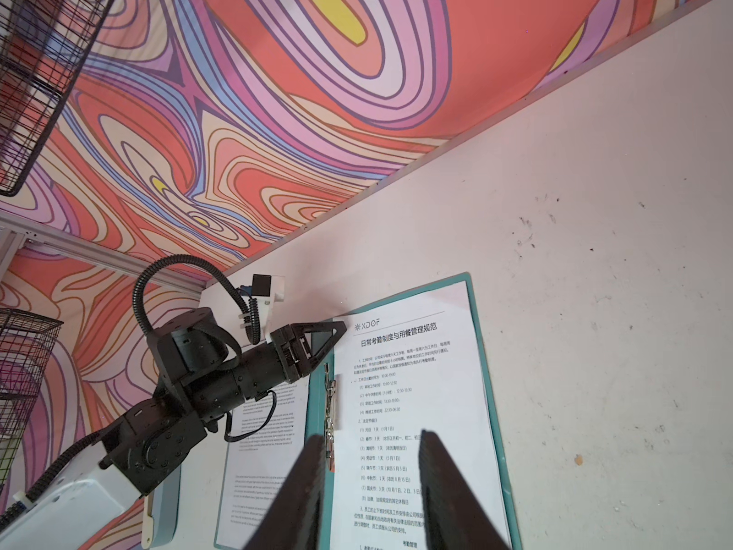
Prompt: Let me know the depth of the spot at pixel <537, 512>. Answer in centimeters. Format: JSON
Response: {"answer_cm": 26.9}

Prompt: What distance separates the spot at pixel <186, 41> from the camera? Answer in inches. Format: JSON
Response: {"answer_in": 15.0}

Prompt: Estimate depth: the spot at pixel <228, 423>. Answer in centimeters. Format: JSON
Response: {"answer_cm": 50.9}

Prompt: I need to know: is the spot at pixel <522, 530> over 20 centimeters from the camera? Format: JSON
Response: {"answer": true}

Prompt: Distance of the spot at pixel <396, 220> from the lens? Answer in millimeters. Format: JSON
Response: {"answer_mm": 488}

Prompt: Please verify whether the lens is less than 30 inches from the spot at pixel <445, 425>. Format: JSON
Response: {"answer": true}

